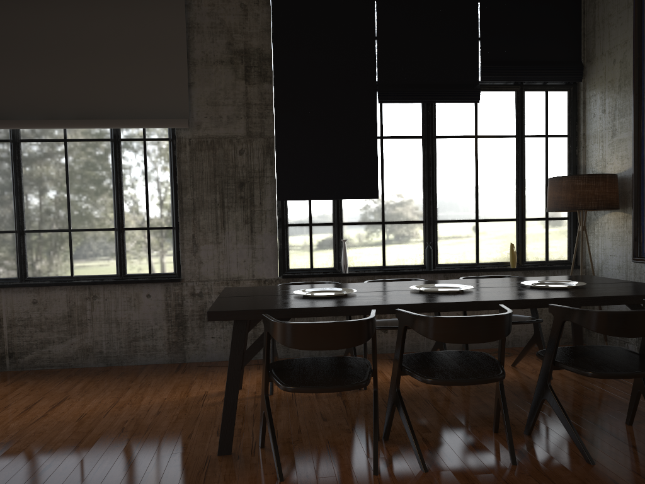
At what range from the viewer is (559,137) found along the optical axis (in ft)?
23.0

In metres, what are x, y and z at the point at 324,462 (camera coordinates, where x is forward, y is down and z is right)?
(3.70, 1.34, 0.01)

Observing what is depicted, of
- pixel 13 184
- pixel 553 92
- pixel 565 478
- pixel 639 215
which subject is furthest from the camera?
pixel 553 92

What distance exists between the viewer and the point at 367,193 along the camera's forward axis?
6.73 metres

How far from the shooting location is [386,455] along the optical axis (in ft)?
12.4

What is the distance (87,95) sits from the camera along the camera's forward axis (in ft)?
20.7

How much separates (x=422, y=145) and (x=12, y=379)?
17.6 feet

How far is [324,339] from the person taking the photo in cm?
333

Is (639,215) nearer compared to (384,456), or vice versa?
(384,456)

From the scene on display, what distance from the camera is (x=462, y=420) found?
443 centimetres

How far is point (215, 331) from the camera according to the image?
6.62 metres

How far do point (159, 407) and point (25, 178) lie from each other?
3.33m

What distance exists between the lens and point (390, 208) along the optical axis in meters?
6.86

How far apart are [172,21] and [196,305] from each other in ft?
10.7

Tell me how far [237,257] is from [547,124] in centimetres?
418

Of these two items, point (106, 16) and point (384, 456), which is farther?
point (106, 16)

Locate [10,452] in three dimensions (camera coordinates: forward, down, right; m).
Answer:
(4.00, 1.38, -2.24)

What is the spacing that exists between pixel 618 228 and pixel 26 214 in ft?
22.2

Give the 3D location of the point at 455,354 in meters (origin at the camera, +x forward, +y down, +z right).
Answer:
(4.08, 0.69, 0.97)

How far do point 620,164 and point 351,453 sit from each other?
4.65 meters

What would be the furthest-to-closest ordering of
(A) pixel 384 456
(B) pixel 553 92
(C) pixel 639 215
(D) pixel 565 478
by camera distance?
1. (B) pixel 553 92
2. (C) pixel 639 215
3. (A) pixel 384 456
4. (D) pixel 565 478

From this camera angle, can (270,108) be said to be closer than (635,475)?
No

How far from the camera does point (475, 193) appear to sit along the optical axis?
694 centimetres
